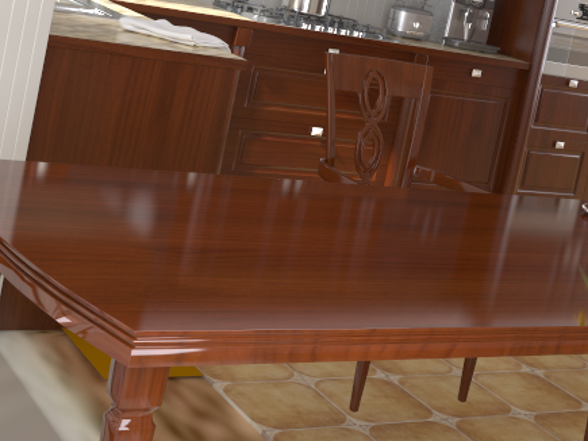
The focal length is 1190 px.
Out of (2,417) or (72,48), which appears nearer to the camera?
(2,417)

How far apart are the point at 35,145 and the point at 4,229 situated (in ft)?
5.50

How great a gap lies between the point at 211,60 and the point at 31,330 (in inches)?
35.0

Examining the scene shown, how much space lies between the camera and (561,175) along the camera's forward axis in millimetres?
5949

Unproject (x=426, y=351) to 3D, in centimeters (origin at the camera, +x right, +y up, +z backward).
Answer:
(17, -17, -157)

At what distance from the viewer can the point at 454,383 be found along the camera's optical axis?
362cm

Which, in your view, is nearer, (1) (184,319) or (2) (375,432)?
(1) (184,319)

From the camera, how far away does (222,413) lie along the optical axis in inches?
123

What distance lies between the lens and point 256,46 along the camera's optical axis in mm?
4895

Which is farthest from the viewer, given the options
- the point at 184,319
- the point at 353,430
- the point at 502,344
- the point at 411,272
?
the point at 353,430

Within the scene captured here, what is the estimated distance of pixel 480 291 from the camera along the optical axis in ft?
5.80

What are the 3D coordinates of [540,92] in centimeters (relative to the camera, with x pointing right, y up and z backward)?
(120, 61, -573)

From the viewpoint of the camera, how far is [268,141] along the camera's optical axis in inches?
199

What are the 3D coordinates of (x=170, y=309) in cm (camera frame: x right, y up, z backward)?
(-14, -10, -144)

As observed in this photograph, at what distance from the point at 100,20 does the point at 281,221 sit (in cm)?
196

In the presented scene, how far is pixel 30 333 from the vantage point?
11.2 ft

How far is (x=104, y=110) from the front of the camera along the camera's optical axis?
3.31 m

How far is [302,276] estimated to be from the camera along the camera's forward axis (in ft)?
5.48

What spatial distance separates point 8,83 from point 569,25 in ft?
11.1

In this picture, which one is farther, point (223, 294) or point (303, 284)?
point (303, 284)

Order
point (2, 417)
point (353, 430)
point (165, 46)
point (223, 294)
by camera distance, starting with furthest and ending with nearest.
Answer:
1. point (165, 46)
2. point (353, 430)
3. point (2, 417)
4. point (223, 294)

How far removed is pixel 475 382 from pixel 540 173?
2416mm

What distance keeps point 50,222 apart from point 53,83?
1.60m
